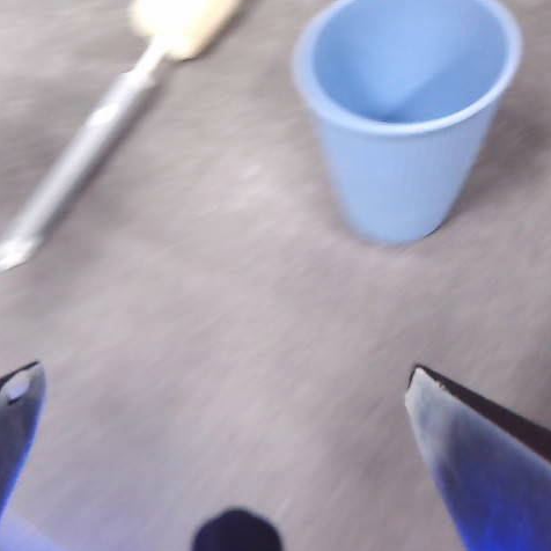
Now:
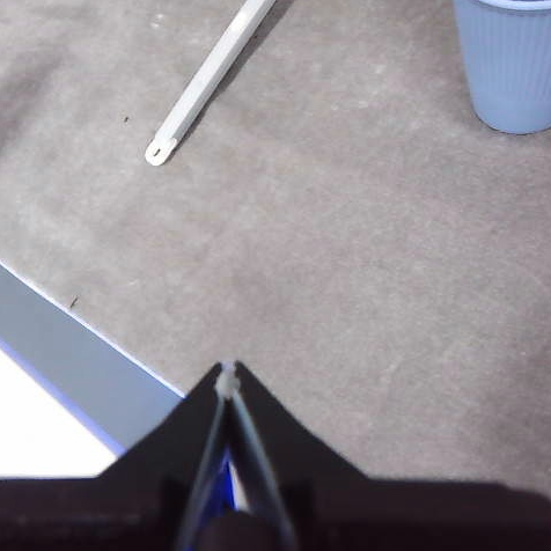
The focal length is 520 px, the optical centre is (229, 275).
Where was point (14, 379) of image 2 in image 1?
out of view
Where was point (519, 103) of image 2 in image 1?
[390, 216]
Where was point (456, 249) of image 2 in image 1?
[339, 368]
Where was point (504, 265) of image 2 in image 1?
[388, 387]
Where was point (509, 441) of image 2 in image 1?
out of view
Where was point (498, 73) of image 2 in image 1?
[367, 187]
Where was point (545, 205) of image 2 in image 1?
[424, 319]
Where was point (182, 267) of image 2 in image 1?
hidden
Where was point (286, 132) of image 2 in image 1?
[158, 233]
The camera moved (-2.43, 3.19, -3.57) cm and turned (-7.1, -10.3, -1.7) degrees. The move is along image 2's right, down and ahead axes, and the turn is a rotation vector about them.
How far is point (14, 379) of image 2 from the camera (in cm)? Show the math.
In image 1: out of view, so can't triangulate
Depth by eye ≈ 37.8 cm
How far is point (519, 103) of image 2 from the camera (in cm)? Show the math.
In image 1: (390, 216)
Lens distortion: small
With the camera's turn undone = (390, 216) rotated by (7.1, 10.3, 1.7) degrees = (508, 149)
Disparity in y = 149 - 103 = 46 px
Pixels from centre = 149 - 275 = -126 px
Depth = (focal length · move down - pixels from centre · move ahead) / disparity = (520 · 3.19 - (-126) · (-3.57)) / 46 = (1658.8 - 449.82) / 46 = 1208.98 / 46 = 26.3 cm
